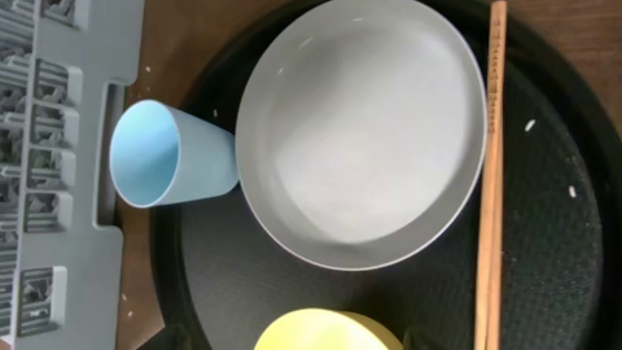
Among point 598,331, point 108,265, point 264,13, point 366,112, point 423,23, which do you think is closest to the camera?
point 598,331

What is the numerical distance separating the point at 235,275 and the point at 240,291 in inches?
0.55

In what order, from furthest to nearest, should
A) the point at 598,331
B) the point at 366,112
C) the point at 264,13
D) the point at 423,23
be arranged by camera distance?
1. the point at 264,13
2. the point at 366,112
3. the point at 423,23
4. the point at 598,331

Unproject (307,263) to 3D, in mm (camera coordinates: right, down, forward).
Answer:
(-3, 69, 323)

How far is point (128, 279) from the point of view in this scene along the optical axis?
43.3 cm

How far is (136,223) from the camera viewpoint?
431 mm

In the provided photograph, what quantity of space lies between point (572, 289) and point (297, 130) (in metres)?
0.208

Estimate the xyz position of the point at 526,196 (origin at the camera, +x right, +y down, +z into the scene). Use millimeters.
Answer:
(126, 13, 251)

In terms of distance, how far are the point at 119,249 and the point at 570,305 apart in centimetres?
40.2

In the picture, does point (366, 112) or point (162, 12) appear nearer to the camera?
point (366, 112)

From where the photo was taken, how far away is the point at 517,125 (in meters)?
0.255

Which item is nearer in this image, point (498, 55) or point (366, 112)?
point (498, 55)

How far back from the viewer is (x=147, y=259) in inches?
16.53

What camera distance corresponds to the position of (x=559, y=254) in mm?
240

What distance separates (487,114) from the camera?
0.247m

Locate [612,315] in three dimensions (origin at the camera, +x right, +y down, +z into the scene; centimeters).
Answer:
(15.5, 7.3, 21.9)

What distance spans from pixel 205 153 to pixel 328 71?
0.110m

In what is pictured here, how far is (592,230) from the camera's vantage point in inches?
9.17

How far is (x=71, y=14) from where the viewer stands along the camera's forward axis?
389 mm

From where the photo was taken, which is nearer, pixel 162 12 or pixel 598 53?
pixel 598 53

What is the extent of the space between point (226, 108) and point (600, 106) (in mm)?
270

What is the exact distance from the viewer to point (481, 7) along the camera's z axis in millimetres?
253

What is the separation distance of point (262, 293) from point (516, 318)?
18.7 cm
